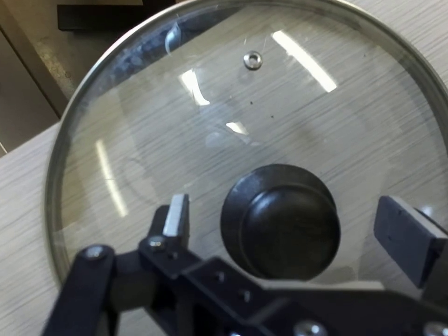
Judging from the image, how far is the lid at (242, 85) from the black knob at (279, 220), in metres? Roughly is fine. About 0.09m.
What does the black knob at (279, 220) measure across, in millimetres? Somewhere near 54mm.
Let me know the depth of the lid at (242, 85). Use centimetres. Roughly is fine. It's 20cm away.
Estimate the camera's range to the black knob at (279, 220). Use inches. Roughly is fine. Roughly 6in from the viewpoint.
